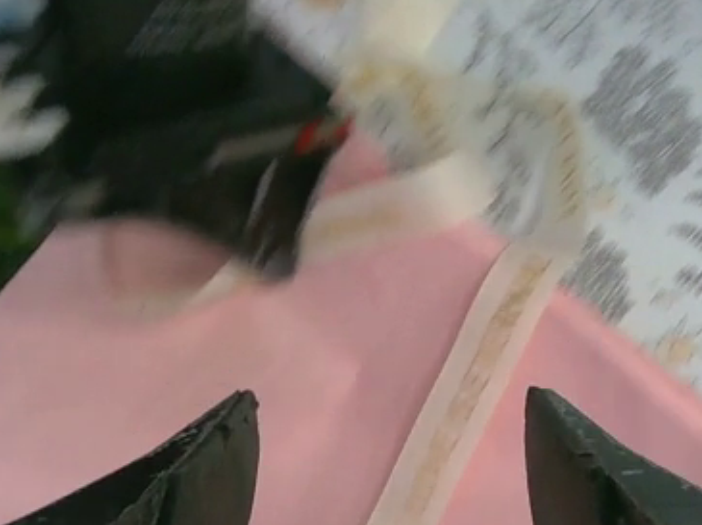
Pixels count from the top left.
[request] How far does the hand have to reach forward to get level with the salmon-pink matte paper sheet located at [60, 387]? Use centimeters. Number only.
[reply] 9.1
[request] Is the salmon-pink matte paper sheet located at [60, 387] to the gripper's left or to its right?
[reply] left
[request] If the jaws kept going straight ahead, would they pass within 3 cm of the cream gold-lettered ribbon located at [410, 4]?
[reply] No
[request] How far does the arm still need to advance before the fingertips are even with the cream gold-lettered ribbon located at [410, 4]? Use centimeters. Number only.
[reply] 28.2
